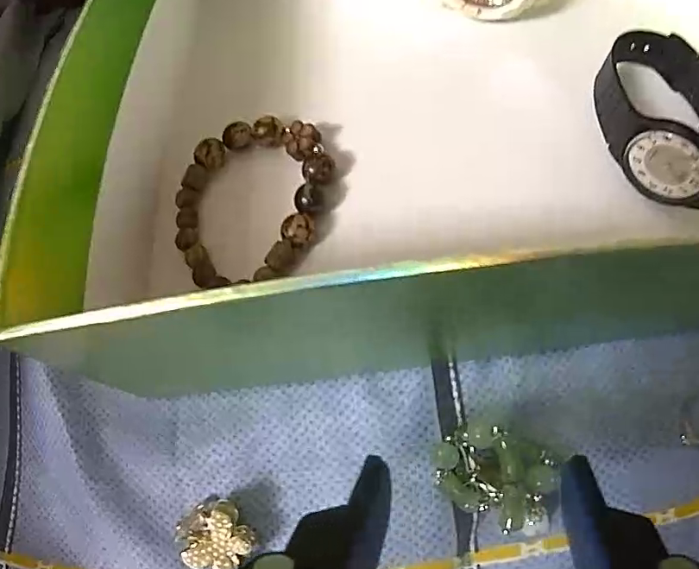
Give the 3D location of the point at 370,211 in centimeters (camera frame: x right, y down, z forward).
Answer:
(0.6, -2.4, 17.2)

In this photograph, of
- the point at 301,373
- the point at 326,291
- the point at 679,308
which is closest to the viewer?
the point at 326,291

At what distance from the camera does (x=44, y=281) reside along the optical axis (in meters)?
0.12

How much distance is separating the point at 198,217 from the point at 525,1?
0.15 metres

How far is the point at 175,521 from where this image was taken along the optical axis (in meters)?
0.15

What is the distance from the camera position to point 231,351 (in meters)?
0.12

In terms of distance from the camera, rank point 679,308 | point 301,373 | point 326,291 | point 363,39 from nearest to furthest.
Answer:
point 326,291 → point 679,308 → point 301,373 → point 363,39

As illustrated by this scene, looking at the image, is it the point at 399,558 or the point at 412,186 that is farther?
the point at 412,186

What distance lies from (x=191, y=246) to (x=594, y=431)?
0.462 feet

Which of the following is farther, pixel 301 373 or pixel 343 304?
pixel 301 373

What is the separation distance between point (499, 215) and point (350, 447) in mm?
85

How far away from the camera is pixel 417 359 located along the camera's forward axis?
0.466 feet

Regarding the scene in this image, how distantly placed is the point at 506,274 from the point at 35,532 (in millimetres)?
175

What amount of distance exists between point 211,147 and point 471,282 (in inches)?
4.96

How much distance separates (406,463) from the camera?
142mm

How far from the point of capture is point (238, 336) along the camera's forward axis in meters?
0.11

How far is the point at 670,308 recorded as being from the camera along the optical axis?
0.372ft

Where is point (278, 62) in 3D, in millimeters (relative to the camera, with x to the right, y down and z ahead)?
(-33, -90, 204)

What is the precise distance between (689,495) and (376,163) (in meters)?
0.15

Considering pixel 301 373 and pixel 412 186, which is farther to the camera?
pixel 412 186

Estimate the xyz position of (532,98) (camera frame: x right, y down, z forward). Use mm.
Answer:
(64, -70, 178)

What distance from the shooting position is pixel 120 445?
15.6 cm

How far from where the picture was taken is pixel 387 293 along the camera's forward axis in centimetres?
9.3
